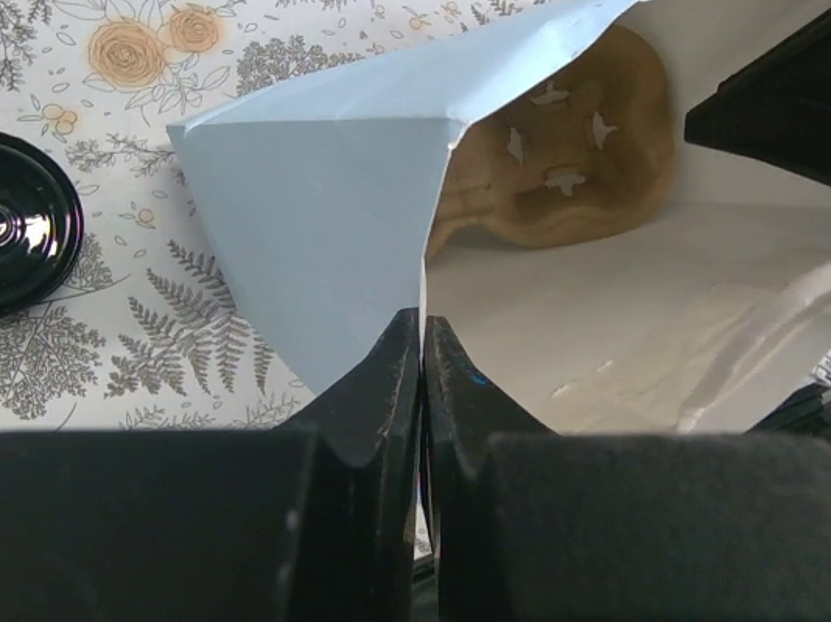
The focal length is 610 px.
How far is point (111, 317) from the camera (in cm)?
32.8
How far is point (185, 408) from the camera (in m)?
0.339
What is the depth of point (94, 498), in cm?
3.1
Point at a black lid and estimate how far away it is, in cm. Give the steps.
Pixel: (13, 218)
Endpoints: (12, 137), (12, 310)
Apparent size = 310 - 137 = 173 px
True size ≈ 8.2 cm
Distance from the camera = focal length × true size / apparent size = 610 × 8.2 / 173 = 28.9 cm
